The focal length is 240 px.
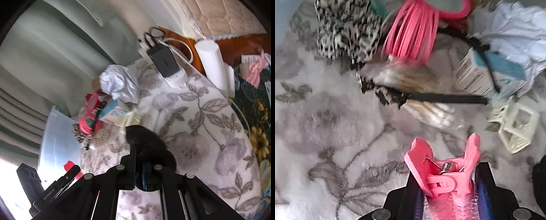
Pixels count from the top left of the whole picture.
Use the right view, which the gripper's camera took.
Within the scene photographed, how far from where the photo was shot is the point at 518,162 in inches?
9.59

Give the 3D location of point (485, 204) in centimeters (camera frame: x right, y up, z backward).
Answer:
(2.8, -3.7, -8.6)

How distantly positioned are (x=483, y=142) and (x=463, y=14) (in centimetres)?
14.3

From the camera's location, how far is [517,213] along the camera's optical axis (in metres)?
0.073

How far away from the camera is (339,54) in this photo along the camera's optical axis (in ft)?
0.650

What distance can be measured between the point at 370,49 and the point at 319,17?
0.065 m

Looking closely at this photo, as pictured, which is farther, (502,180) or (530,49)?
(530,49)

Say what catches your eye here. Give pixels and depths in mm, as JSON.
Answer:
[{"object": "pink hair-roller clip", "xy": [455, 214], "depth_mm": 109}]

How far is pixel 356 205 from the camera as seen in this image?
171mm

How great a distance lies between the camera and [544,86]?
0.340 meters

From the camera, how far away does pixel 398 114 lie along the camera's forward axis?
8.82 inches

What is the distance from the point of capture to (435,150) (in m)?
0.218

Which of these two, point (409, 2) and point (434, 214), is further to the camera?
point (409, 2)

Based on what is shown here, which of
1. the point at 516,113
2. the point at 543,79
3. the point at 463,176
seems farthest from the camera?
the point at 543,79

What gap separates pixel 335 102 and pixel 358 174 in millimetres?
66

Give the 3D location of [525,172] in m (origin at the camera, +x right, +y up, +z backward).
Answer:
(0.125, -0.070, -0.239)

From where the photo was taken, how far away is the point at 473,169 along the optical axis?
10.6 centimetres

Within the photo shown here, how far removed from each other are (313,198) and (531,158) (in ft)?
0.761
